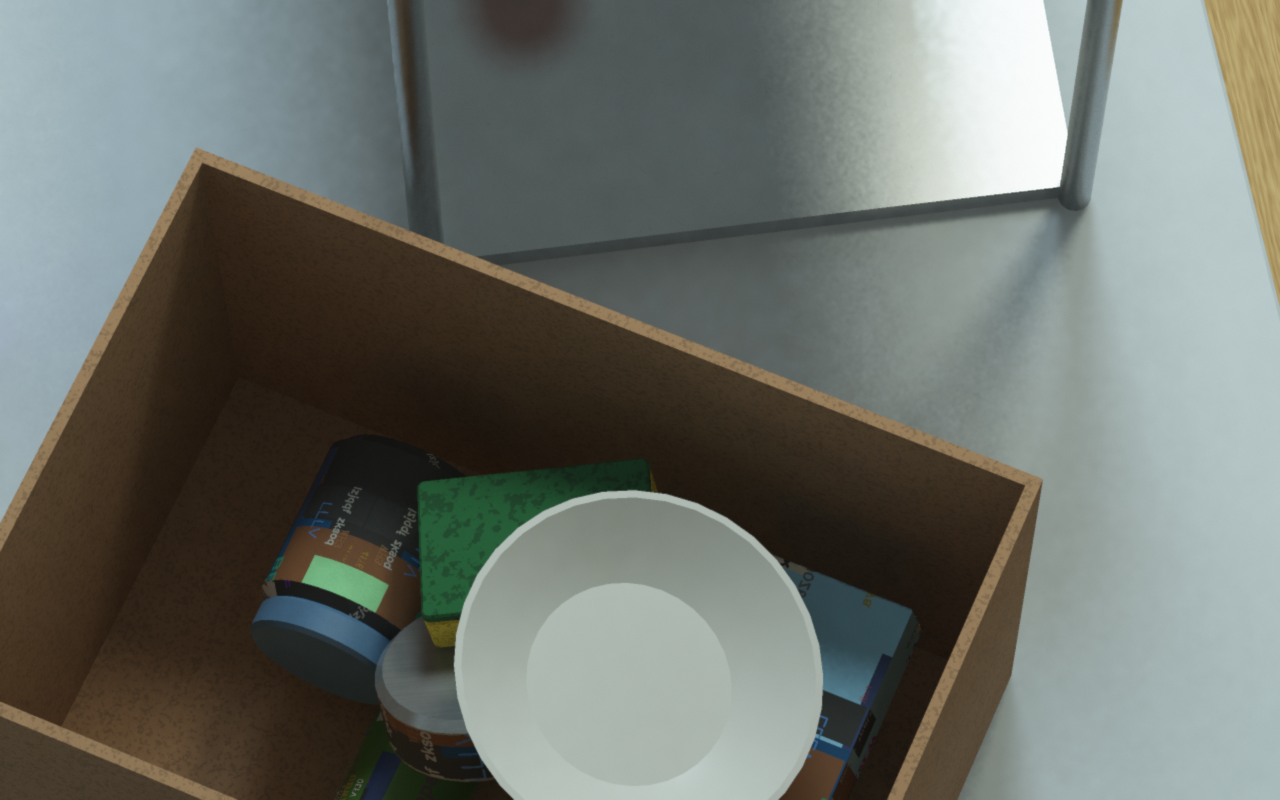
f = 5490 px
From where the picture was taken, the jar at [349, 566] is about 2.33 m away.
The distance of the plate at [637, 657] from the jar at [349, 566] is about 0.14 m.
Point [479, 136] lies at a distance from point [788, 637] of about 0.37 m.
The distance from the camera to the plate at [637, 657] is 2.26 m.
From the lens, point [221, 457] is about 2.47 m away.
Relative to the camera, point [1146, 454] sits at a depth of 2.47 m.
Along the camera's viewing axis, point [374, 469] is 2.35 m out.
